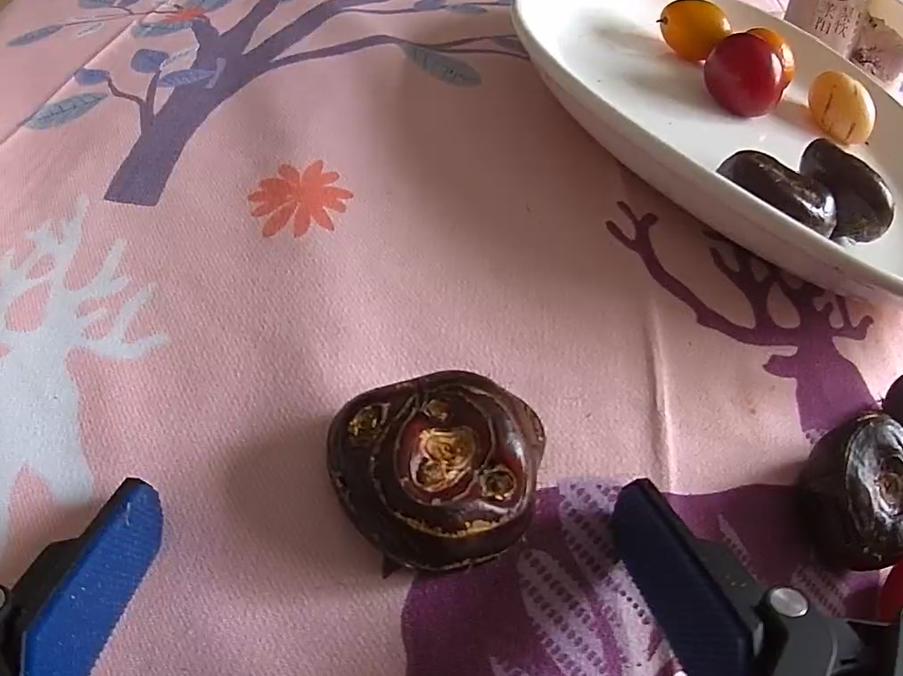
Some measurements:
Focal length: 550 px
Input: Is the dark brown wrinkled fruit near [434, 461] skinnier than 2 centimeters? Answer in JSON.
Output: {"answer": false}
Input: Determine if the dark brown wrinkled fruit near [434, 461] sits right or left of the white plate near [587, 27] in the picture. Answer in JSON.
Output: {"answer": "left"}
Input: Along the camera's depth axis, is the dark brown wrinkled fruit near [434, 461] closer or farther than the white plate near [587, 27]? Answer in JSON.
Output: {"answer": "closer"}
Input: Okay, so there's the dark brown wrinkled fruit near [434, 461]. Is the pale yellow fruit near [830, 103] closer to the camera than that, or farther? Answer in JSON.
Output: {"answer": "farther"}
